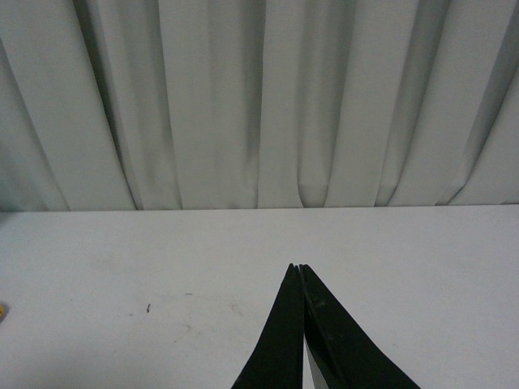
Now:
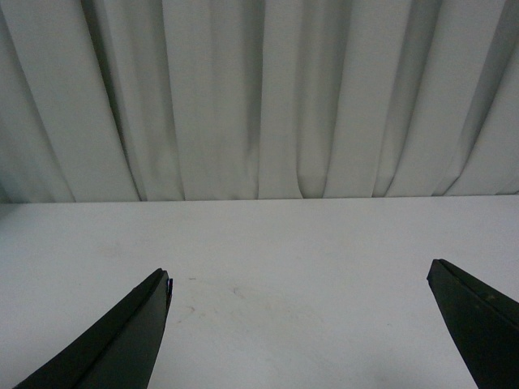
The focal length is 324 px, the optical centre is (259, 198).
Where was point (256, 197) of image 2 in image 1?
[256, 206]
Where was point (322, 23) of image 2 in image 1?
[324, 28]
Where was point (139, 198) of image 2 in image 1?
[135, 207]
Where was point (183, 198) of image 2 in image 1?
[180, 207]
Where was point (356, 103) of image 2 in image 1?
[359, 111]
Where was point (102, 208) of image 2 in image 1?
[97, 217]
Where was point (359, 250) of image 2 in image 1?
[362, 262]
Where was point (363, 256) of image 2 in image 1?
[366, 269]
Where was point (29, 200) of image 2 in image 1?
[22, 209]
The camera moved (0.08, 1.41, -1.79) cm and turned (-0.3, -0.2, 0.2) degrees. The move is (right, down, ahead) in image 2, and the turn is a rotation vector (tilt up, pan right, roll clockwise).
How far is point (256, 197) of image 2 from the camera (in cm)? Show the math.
Same point in image 1: (256, 206)
Lens distortion: small
With the camera's turn undone = (256, 206) rotated by (0.3, 0.2, -0.2) degrees = (257, 204)
Parallax in y = 204 - 197 = 7 px, too small to triangulate
Estimated depth ≈ 64.3 cm
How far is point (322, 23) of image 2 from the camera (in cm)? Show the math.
Same point in image 1: (324, 28)
Lens distortion: small
With the camera's turn undone = (324, 28) rotated by (0.3, 0.2, -0.2) degrees = (325, 25)
Parallax in x = 325 - 322 = 3 px, too small to triangulate
Estimated depth ≈ 46.6 cm
